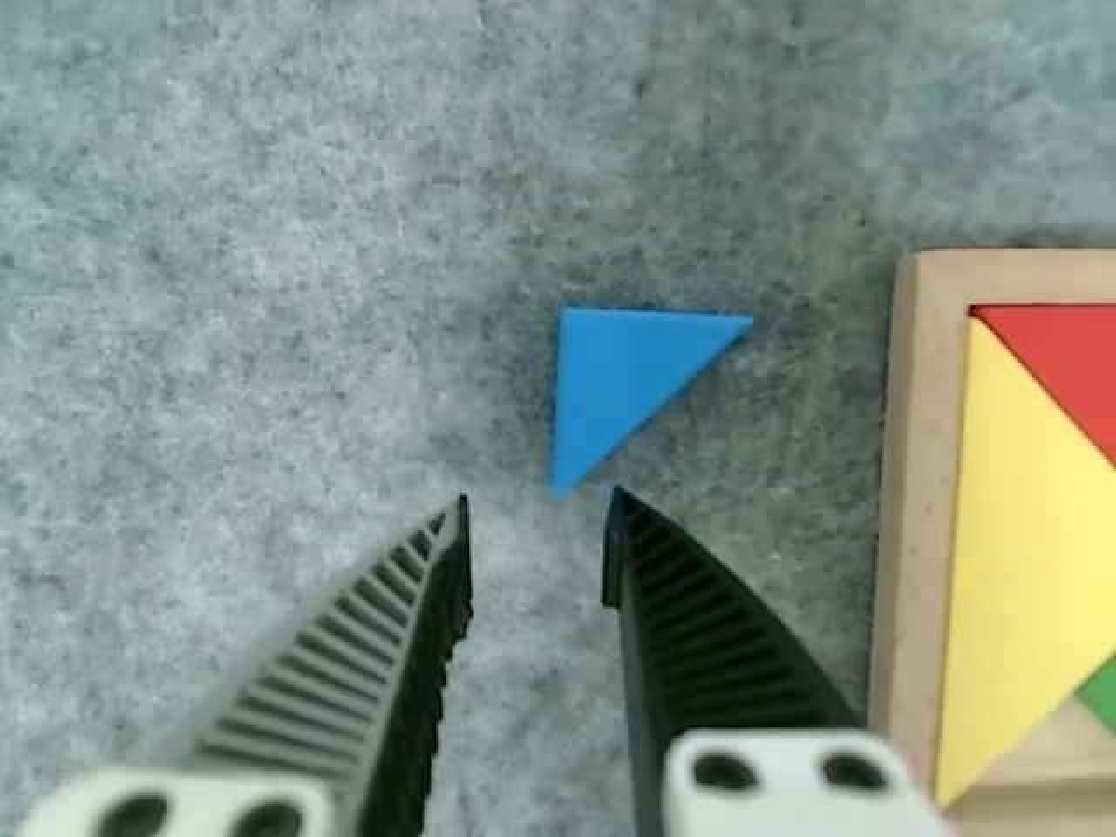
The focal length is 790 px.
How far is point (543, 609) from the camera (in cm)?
14.2
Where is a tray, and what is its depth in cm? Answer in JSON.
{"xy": [911, 525], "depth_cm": 13.6}
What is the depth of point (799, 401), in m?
0.140
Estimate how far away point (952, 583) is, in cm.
13.8
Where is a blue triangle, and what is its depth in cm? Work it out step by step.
Position in the image: (619, 382)
Edge pixels: (567, 307), (657, 408)
Apparent size = √((657 - 567)² + (408 - 307)²) = 135 px
Real size ≈ 2.2 cm
Depth = focal length · real size / apparent size = 790 · 2.2 / 135 = 12.9 cm
